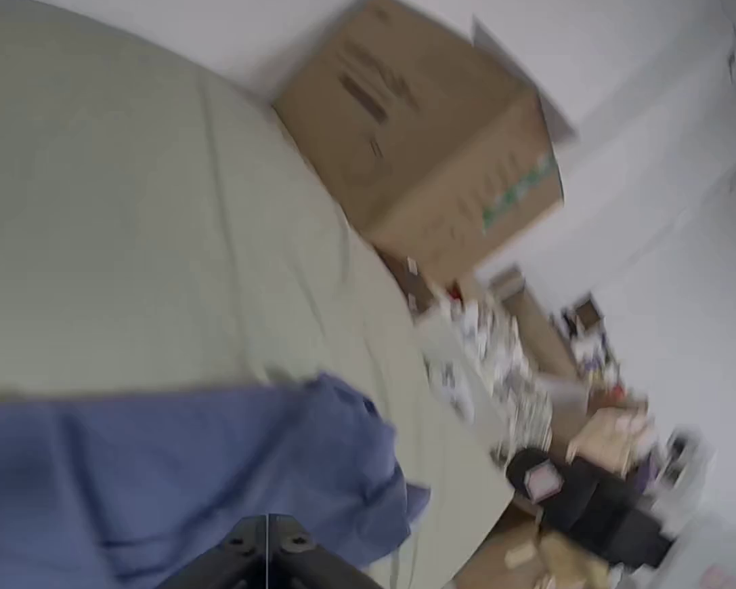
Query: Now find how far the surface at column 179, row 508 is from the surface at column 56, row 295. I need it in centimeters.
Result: About 16.2 cm.
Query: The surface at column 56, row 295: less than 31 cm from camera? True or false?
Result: True.
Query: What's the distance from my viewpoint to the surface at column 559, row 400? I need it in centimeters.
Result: About 147.7 cm.
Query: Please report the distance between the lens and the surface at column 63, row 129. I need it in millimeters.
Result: About 297 mm.
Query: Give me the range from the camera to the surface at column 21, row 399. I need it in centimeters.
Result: About 13.9 cm.
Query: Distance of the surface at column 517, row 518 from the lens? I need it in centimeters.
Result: About 113.9 cm.
